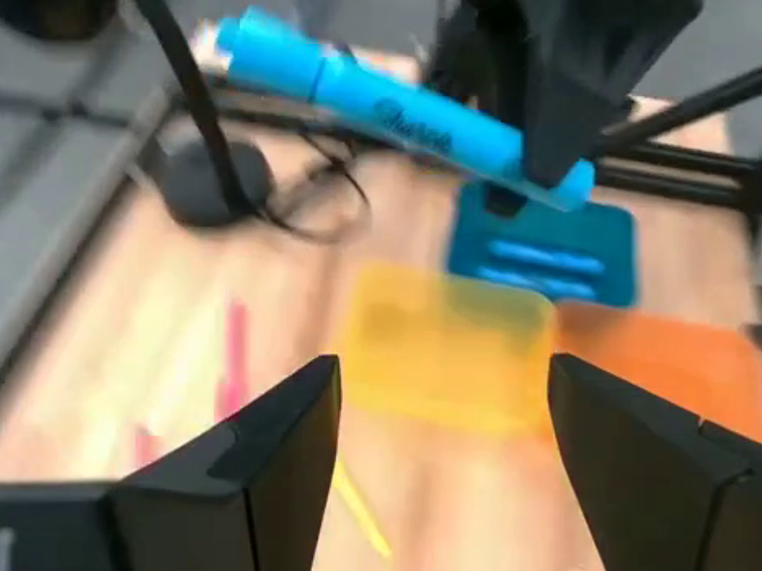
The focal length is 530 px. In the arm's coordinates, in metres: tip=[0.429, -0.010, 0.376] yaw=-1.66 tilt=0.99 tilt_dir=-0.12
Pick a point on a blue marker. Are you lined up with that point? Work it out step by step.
Blue marker: pixel (283, 64)
Going straight down, the gripper lands: below the image
Gap right in the image ≈ -0.044 m
Gap up in the image ≈ 0.084 m
Image right, in the arm's axes = (cos(yaw), sin(yaw)) = (cos(-1.66), sin(-1.66)) = (-0.089, -0.996)
Image up, in the arm's axes = (-sin(yaw), cos(yaw)) = (0.996, -0.089)
Move = gap right × image right + gap up × image up = -0.044 × (-0.089, -0.996) + 0.084 × (0.996, -0.089) = (0.088, 0.036) m
Target = tip + move = (0.429, -0.010) + (0.088, 0.036) = (0.517, 0.026) m
Distance to move = √(0.088² + 0.036²) = 0.095 m
Lined up (within 0.02 m)? 0.095 ≥ 0.02, so no
